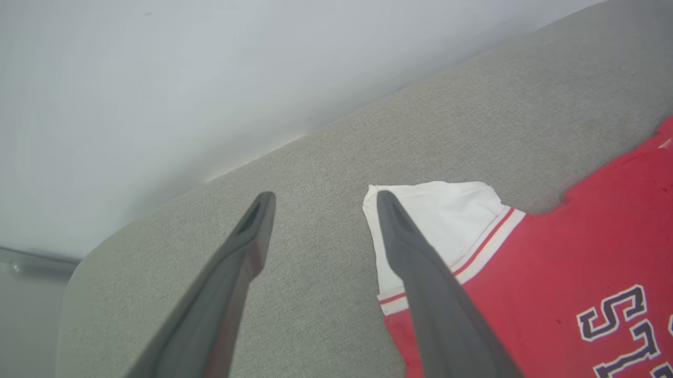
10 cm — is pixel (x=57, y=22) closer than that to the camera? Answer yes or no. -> no
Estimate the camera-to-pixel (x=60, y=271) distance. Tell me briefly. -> It's about 60.4 cm away.
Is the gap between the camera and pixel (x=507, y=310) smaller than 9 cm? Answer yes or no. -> no
